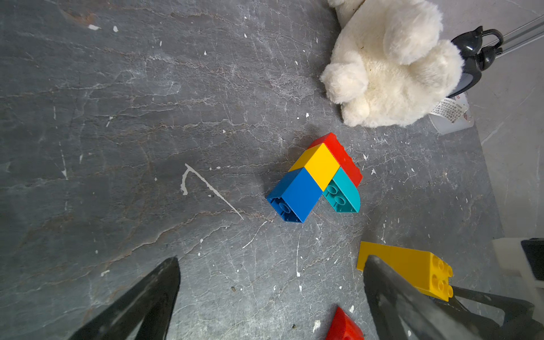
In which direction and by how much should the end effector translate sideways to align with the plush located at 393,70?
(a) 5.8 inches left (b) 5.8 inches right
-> (b) 5.8 inches right
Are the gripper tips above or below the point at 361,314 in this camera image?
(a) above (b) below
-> (a) above
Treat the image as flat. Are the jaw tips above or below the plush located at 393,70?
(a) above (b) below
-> (b) below
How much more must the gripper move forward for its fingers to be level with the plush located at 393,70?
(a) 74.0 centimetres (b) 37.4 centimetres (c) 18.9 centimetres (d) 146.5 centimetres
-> (c) 18.9 centimetres
